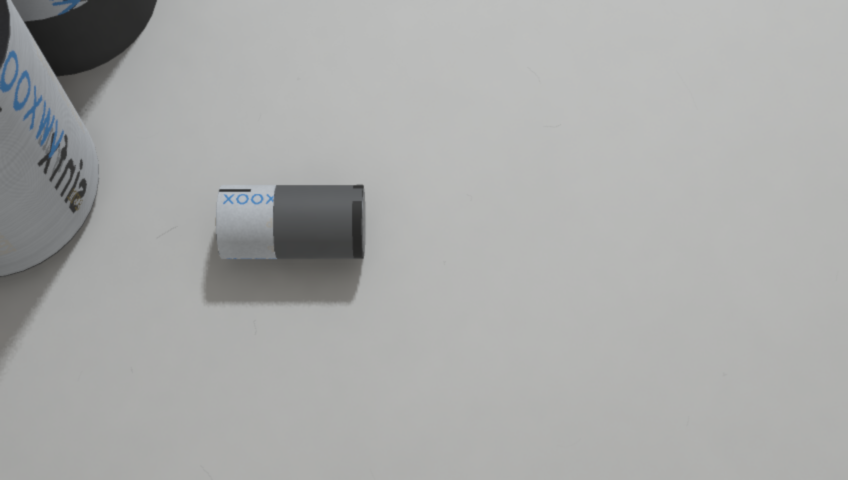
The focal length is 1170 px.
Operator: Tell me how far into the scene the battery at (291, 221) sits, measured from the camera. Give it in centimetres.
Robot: Approximately 39.9 centimetres.
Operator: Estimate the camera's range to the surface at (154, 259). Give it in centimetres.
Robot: Approximately 42.0 centimetres.
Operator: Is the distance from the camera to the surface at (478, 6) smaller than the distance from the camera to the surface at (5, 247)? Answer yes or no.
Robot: no
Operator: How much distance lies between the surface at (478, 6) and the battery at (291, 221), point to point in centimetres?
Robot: About 12.3 centimetres.
